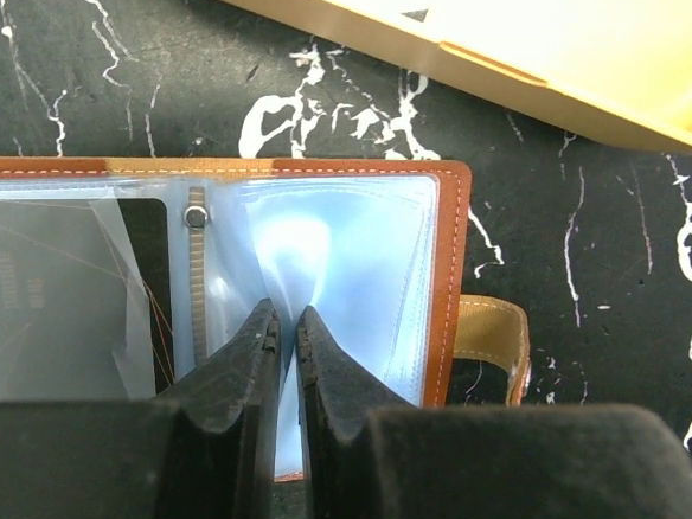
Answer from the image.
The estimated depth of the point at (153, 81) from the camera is 12.8 cm.
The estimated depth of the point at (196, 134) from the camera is 13.4 cm.
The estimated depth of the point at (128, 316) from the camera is 13.8 cm.
